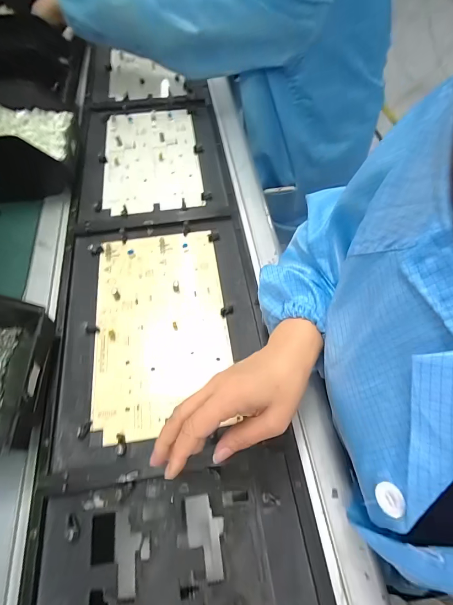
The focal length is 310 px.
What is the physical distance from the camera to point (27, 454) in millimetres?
333

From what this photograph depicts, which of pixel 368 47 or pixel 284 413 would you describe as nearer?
pixel 284 413

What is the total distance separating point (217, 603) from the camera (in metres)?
0.288

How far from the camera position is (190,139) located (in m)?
0.607

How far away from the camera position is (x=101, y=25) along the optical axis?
55.4cm

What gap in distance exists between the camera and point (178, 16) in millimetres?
503

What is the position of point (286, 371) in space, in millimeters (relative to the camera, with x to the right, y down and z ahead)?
(52, 60, 268)

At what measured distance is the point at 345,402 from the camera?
0.789ft

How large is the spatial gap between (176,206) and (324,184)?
16.91 inches

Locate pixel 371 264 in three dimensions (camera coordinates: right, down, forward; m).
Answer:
(0.107, -0.028, 0.229)

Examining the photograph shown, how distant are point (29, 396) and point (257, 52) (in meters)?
0.659

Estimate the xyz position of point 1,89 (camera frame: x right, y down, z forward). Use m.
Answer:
(-0.346, -0.327, 0.471)

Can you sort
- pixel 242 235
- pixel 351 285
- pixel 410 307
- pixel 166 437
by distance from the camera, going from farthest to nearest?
pixel 242 235
pixel 166 437
pixel 351 285
pixel 410 307

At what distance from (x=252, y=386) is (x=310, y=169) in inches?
25.81

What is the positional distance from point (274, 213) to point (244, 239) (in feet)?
1.308

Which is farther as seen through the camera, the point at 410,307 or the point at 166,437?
the point at 166,437

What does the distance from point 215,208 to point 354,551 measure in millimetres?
467

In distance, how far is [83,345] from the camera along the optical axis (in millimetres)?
400

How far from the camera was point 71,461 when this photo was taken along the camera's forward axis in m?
0.333

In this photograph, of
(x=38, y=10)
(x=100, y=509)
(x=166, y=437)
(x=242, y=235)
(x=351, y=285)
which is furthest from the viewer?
(x=38, y=10)

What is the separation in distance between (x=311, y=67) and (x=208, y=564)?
84.1 centimetres

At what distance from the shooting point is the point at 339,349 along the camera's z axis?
252mm

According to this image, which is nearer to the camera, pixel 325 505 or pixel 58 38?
pixel 325 505
